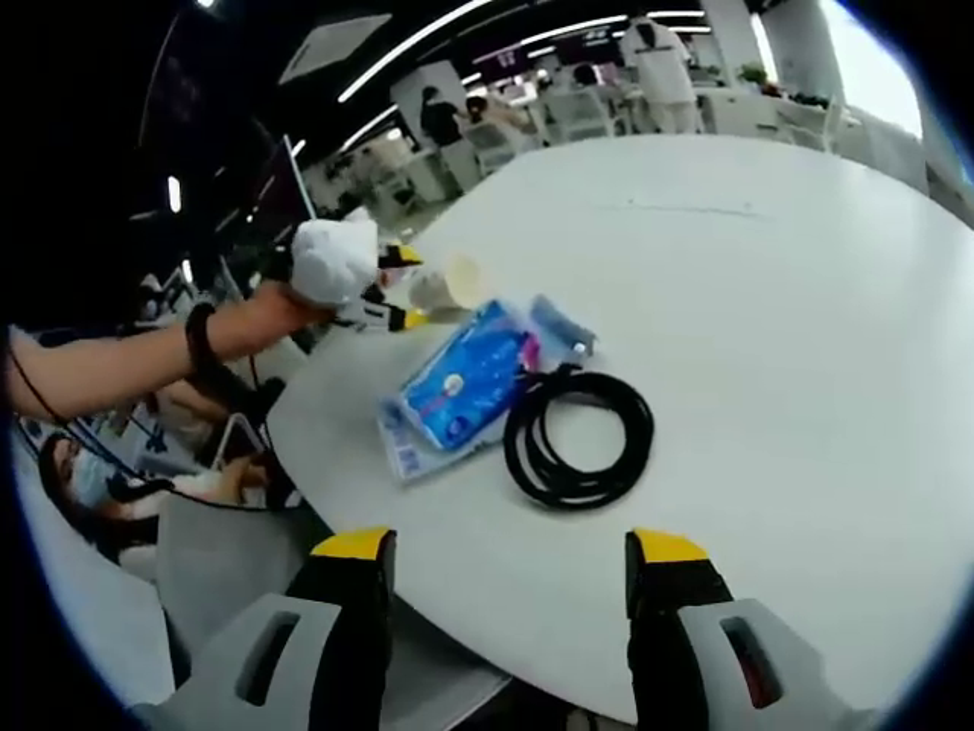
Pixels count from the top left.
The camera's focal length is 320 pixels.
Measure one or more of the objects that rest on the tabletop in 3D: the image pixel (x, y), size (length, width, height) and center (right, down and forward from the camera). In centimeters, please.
- black coiled cable: [531, 462]; [10.5, 10.4, 2.6]; [6.4, 5.1, 22.0] cm

